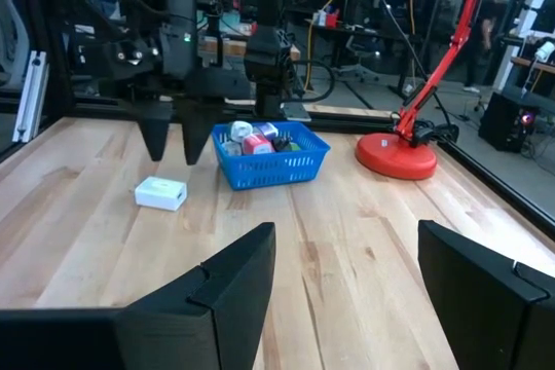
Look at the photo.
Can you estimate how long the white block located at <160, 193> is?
5.6 cm
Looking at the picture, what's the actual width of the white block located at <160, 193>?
3.5 cm
